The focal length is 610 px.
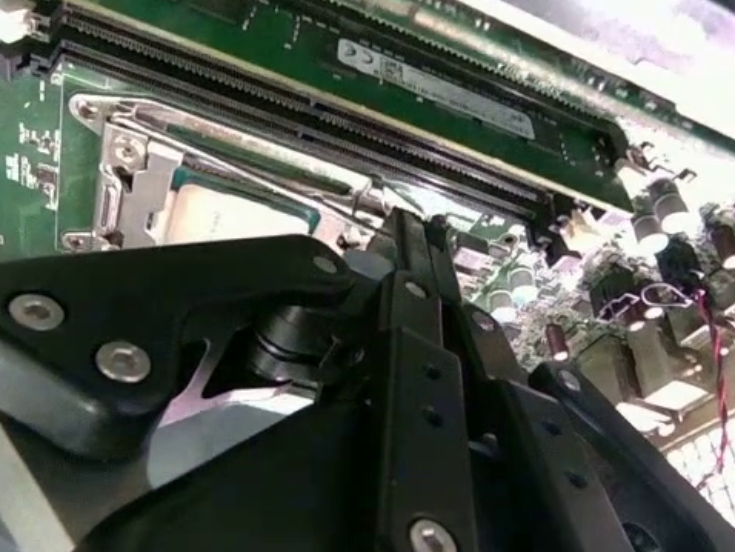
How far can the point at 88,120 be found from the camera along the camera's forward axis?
0.524 ft

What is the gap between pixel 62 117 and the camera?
0.531 ft

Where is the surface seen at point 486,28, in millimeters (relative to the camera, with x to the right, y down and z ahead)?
(13, -28, 68)

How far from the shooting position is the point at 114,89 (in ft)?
0.51

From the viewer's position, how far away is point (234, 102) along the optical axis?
150mm

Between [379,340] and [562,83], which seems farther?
[379,340]

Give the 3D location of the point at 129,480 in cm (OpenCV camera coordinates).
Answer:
(-2.8, 2.4, 7.1)

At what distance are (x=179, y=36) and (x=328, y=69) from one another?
0.095 ft

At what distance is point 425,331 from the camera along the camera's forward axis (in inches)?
4.28

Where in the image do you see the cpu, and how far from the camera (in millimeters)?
(229, 203), 172 millimeters

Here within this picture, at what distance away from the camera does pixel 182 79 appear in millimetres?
147

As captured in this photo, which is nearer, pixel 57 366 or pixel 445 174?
pixel 57 366

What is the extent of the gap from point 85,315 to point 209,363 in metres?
0.03

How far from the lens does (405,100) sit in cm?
12.6

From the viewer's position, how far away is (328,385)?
0.11 m

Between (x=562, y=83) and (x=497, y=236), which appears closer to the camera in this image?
(x=562, y=83)

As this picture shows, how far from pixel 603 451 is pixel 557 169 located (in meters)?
0.06

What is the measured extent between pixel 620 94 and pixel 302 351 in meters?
0.07
